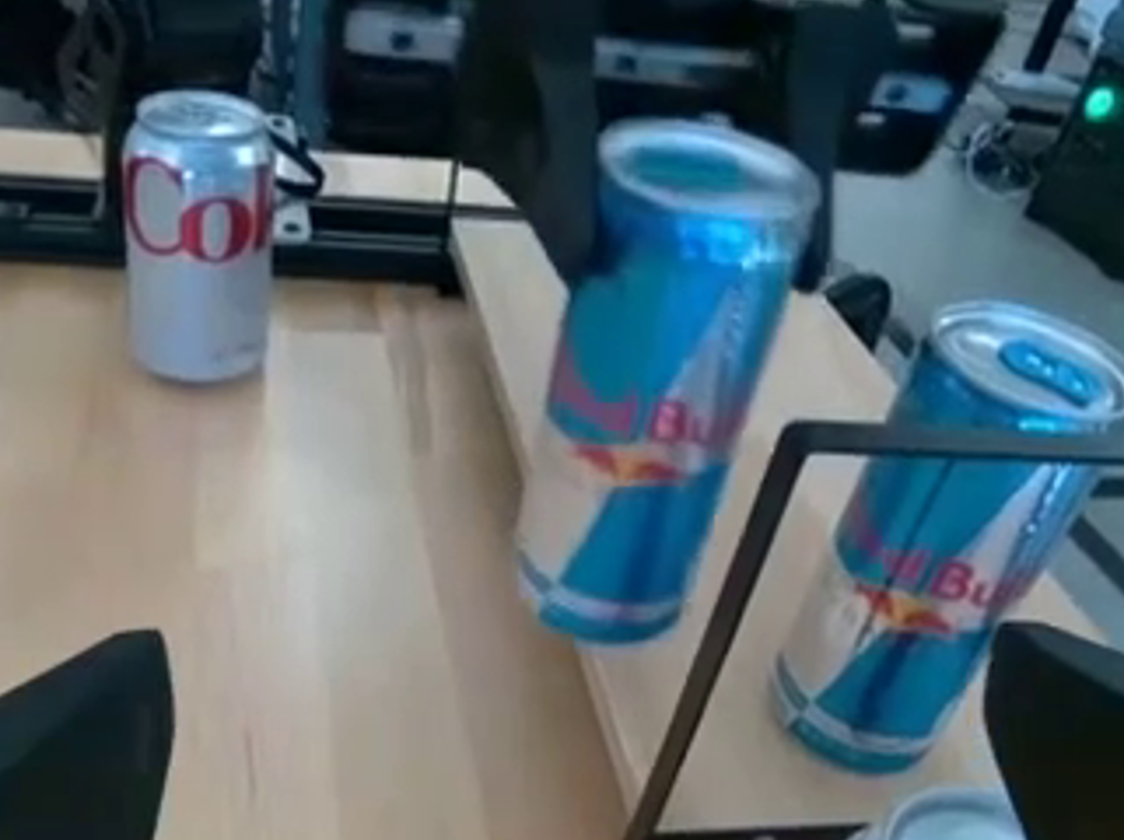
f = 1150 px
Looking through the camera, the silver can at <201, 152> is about 47 cm away.
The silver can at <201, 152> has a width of 6 cm.
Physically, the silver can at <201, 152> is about 13 cm in length.
